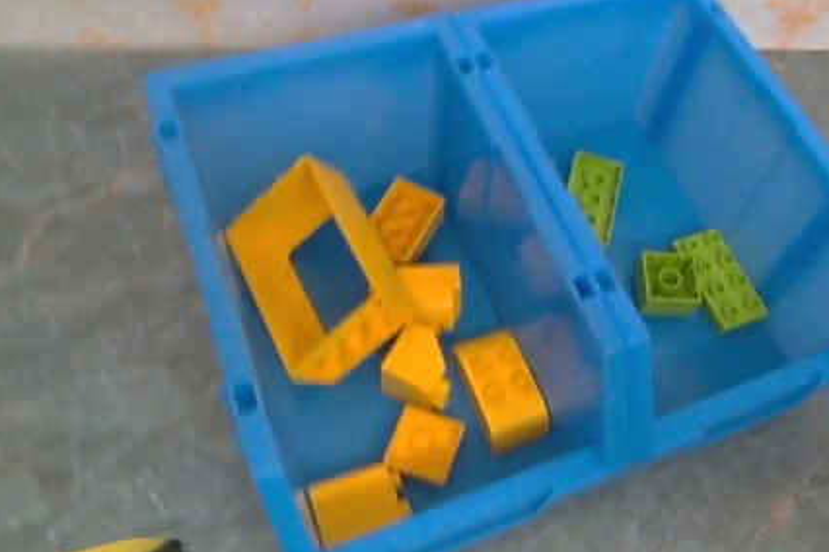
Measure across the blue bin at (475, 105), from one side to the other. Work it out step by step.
Actual size: about 24.1 cm
Opposite edges: (462, 15), (612, 473)
Apparent size = sqrt((612 - 462)^2 + (473 - 15)^2) = 482 px
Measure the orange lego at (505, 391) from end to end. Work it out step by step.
Actual size: about 5.9 cm
Opposite edges: (484, 336), (525, 441)
Apparent size = sqrt((525 - 484)^2 + (441 - 336)^2) = 113 px
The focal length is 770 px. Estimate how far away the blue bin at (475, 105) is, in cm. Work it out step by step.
Distance from the camera = focal length * actual size / apparent size = 770 * 24.1 / 482 = 38.5 cm
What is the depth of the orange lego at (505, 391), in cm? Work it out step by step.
Distance from the camera = focal length * actual size / apparent size = 770 * 5.9 / 113 = 40.2 cm
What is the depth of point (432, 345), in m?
0.387
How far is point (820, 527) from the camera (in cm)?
40.3
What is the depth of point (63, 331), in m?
0.402
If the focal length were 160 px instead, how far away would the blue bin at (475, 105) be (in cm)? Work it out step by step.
Distance from the camera = focal length * actual size / apparent size = 160 * 24.1 / 482 = 8.0 cm
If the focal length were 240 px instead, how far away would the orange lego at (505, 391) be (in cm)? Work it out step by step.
Distance from the camera = focal length * actual size / apparent size = 240 * 5.9 / 113 = 12.5 cm
